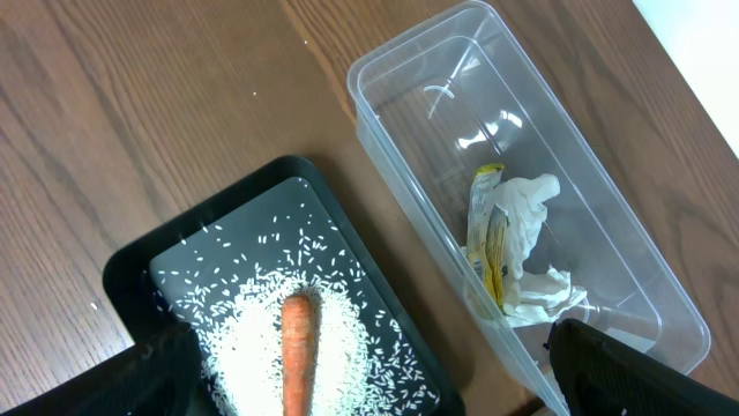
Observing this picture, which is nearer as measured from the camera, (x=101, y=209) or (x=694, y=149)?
(x=101, y=209)

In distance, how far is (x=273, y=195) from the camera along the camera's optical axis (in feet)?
1.13

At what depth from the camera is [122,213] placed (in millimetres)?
329

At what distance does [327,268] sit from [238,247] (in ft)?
0.27

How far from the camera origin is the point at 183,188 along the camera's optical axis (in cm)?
33.7

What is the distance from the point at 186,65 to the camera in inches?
13.86

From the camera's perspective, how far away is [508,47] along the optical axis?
29.3 cm

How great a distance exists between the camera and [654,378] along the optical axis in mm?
62

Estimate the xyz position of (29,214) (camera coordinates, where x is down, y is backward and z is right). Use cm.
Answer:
(0.5, -32.0, -29.5)

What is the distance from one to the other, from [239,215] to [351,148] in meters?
0.12

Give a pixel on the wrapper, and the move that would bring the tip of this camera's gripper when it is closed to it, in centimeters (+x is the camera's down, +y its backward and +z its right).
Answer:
(491, 231), offset (-1.5, -20.6, 9.7)

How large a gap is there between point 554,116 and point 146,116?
354 mm

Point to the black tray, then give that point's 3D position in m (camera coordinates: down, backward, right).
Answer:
[208,250], at (0.037, -0.332, -0.145)

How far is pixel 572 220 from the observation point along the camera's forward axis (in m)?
0.34

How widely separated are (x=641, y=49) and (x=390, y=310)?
0.40 m

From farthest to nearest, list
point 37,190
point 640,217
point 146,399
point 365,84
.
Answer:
point 640,217 > point 37,190 > point 365,84 > point 146,399

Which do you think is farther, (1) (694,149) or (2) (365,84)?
(1) (694,149)

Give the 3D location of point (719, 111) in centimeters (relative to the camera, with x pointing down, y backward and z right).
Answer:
(-10.7, -40.6, 38.1)

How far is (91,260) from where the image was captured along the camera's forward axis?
0.32 meters
